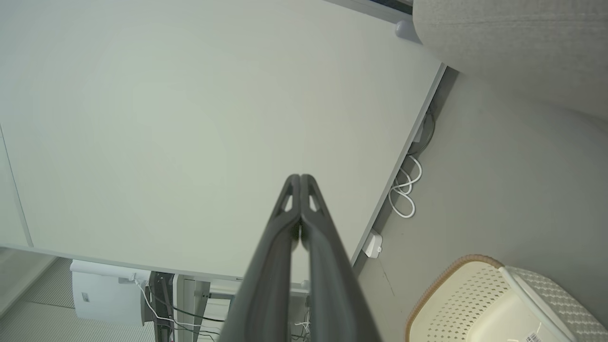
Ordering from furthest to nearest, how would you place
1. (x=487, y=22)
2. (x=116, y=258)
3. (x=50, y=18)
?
(x=116, y=258), (x=50, y=18), (x=487, y=22)

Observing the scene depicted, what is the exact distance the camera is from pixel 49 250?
30.12 inches

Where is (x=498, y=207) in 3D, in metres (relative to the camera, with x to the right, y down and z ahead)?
(0.423, 0.082, 0.484)

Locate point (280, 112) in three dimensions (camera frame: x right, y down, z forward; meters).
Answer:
(-0.060, -0.157, 0.640)

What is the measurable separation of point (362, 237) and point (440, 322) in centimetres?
42.1

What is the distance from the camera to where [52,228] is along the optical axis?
2.393 feet

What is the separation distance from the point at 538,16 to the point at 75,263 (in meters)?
1.30

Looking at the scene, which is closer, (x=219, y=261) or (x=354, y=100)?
(x=354, y=100)

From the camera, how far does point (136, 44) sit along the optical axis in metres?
0.54

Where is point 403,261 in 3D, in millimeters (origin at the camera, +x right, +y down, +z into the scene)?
(330, 298, 746)

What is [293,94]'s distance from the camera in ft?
2.04

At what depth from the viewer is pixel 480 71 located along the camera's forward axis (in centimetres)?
27.6

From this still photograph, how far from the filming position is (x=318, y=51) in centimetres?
58.1

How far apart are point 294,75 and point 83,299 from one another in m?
1.19

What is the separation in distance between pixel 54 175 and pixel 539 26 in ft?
3.41

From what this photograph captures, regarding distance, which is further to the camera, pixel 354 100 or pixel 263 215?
pixel 263 215

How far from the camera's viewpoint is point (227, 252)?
0.85 m

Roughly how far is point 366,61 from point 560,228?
52.6cm

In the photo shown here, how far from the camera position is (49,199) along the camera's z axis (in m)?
0.68

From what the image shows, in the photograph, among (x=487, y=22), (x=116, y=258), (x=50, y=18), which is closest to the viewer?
(x=487, y=22)

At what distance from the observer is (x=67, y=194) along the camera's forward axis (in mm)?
682

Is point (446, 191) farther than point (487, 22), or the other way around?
point (446, 191)

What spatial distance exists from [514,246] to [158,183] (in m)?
0.90
